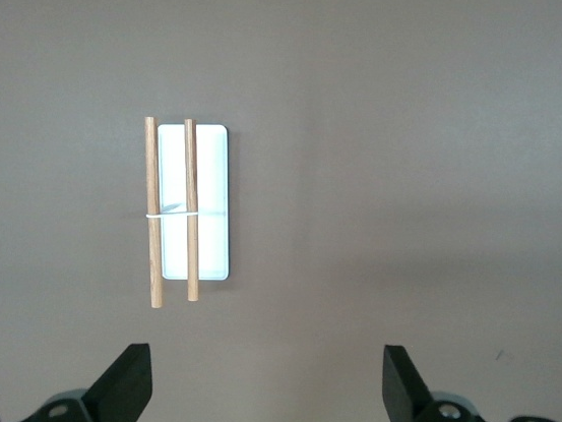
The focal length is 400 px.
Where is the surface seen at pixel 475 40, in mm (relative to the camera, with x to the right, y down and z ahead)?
(288, -253, 577)

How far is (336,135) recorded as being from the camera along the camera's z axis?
1.971 feet

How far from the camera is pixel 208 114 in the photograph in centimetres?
60.5

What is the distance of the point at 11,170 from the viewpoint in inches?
24.64

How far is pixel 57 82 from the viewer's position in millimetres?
609

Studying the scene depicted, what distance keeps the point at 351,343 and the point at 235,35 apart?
1.683 feet

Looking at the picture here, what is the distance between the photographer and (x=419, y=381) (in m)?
0.118

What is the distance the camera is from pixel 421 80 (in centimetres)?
58.7

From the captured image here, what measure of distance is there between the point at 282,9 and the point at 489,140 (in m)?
0.369

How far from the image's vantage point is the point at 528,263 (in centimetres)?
61.1

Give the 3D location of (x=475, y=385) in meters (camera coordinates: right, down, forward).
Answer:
(0.324, 0.291, 0.636)

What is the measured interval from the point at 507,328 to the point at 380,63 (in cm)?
46.9

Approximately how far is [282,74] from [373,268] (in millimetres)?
331

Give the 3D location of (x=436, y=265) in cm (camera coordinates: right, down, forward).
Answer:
(24.8, 8.7, 61.7)

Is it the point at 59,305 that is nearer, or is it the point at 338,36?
the point at 338,36

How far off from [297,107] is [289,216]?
0.545 ft

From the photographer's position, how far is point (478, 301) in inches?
24.42

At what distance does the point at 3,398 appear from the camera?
669 mm

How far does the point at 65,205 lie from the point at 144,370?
0.564m

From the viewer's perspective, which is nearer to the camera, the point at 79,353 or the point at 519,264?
the point at 519,264
